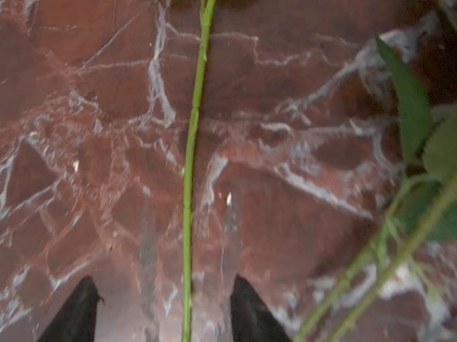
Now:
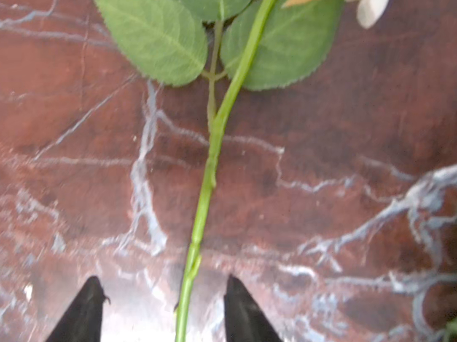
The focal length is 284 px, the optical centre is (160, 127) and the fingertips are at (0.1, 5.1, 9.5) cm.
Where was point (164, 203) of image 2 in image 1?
[172, 87]
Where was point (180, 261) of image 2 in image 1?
[185, 130]
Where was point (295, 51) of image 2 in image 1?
out of view
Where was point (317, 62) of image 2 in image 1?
out of view
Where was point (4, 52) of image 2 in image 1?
[63, 0]
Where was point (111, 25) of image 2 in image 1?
out of view
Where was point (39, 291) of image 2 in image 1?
[84, 164]
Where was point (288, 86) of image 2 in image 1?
out of view
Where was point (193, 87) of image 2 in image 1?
[190, 3]
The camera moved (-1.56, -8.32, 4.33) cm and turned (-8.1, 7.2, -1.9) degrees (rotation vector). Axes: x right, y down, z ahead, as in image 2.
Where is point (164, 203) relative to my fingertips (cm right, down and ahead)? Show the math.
Match in image 1: (172, 87)
Lens distortion: small
Corrected for the turn = (172, 87) rotated by (8.1, -7.2, 1.9) degrees = (138, 45)
Shift in y = 45 - 203 = -158 px
Pixels from centre = 45 - 127 = -82 px
Depth = (focal length * move down - pixels from centre * move ahead) / shift = (284 * (-8.32) - (-82) * 4.33) / (-158) = (-2362.88 - (-355.06)) / (-158) = -2007.82 / (-158) = 12.7 cm
Right of the camera ≈ 0.2 cm
Down from the camera ≈ 3.2 cm
Offset = (right, down, depth) - fingertips = (0.2, 3.2, 12.7) - (0.1, 5.1, 9.5) = (0.1, -1.9, 3.2) cm
Would closing now pinch that exact spot? no
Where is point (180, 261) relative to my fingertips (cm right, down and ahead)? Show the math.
Match in image 1: (185, 130)
Lens distortion: small
Corrected for the turn = (185, 130) rotated by (8.1, -7.2, 1.9) degrees = (150, 90)
Shift in y = 90 - 261 = -171 px
Pixels from centre = 90 - 127 = -37 px
Depth = (focal length * move down - pixels from centre * move ahead) / shift = (284 * (-8.32) - (-37) * 4.33) / (-171) = (-2362.88 - (-160.21)) / (-171) = -2202.67 / (-171) = 12.9 cm
Right of the camera ≈ 0.9 cm
Down from the camera ≈ 5.7 cm
Offset = (right, down, depth) - fingertips = (0.9, 5.7, 12.9) - (0.1, 5.1, 9.5) = (0.8, 0.6, 3.4) cm
Would closing now pinch that exact spot? no
